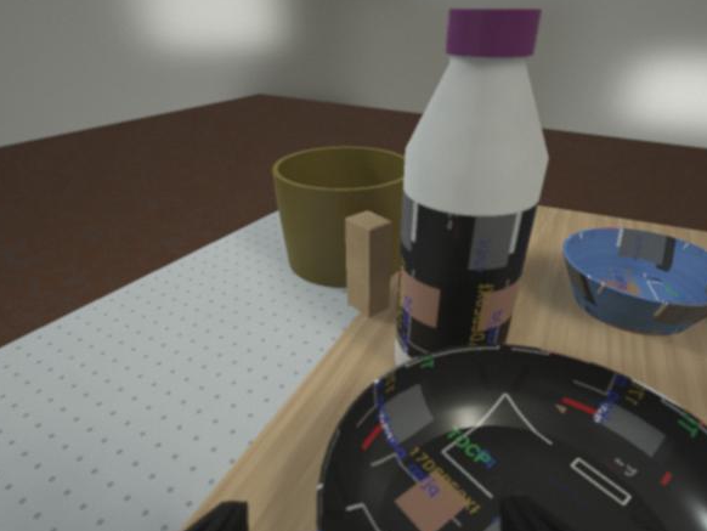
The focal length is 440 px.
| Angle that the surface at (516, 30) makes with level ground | 90° |
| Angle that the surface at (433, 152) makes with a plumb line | 25° |
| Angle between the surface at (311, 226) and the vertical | 3° |
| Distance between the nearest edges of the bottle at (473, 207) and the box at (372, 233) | 2.5cm |
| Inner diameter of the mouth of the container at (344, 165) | 8.5cm |
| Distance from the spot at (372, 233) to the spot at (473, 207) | 8.1cm |
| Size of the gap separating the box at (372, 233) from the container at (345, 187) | 0.6cm |
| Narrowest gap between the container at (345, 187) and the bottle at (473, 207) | 5.1cm |
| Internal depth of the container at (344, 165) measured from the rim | 6.5cm |
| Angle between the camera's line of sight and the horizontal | 30° |
